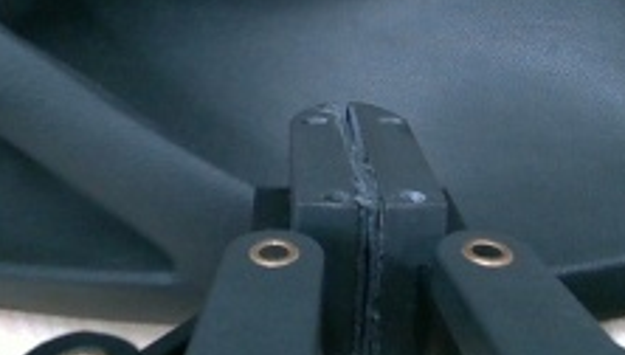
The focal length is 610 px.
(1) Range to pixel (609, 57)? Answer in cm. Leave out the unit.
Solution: 15.7
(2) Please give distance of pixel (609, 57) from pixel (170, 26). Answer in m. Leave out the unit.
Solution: 0.125
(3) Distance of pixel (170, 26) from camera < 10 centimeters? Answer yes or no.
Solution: No
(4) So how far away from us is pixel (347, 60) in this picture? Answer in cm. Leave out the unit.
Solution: 17.3
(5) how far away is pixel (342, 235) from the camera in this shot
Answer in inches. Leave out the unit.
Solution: 3.1
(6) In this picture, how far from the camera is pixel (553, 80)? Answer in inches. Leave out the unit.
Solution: 6.3
